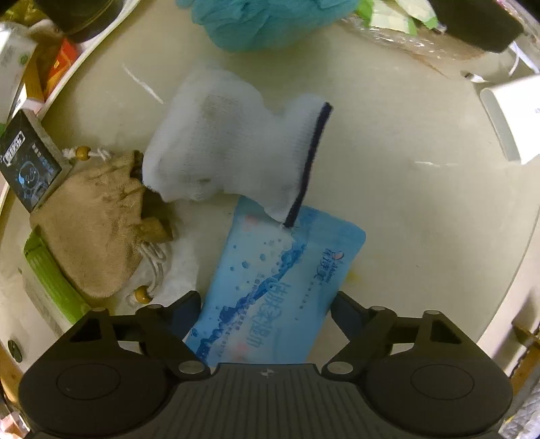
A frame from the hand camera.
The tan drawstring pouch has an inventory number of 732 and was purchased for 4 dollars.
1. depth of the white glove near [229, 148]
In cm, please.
about 10.0 cm
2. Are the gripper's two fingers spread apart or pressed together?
Spread apart
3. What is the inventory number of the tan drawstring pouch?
The inventory number of the tan drawstring pouch is 732.
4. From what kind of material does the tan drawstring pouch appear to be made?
The tan drawstring pouch appears to be made of woven fabric.
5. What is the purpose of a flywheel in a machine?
A flywheel stores rotational energy and helps to keep the machine's speed steady.
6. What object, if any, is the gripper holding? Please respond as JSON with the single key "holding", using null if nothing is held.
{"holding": null}
